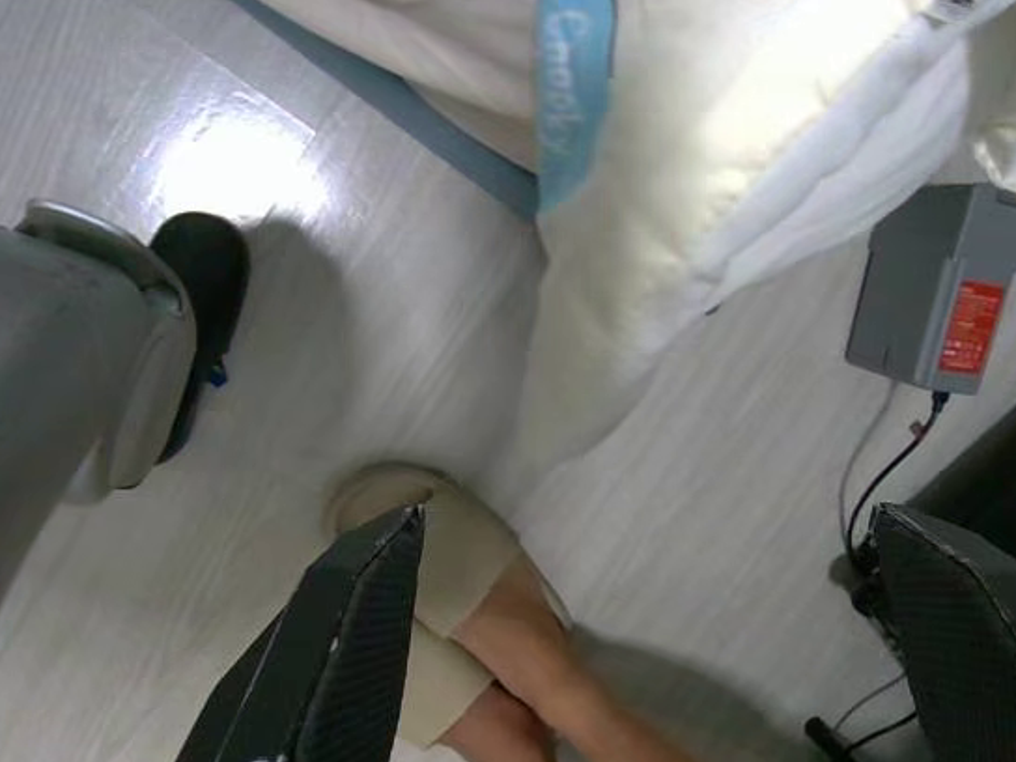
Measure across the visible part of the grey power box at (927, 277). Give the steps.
True span ≈ 12.8 cm
Edges: (868, 255), (1003, 305)
Apparent span = √((1003 - 868)² + (305 - 255)²) = 144 px
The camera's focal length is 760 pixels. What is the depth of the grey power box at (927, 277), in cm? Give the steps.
Depth = focal length · true span / apparent span = 760 · 12.8 / 144 = 67.6 cm
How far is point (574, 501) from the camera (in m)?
0.705
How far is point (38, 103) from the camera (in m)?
0.507
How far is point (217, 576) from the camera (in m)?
0.628
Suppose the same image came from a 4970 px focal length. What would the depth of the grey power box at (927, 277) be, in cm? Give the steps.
Depth = focal length · true span / apparent span = 4970 · 12.8 / 144 = 441.8 cm
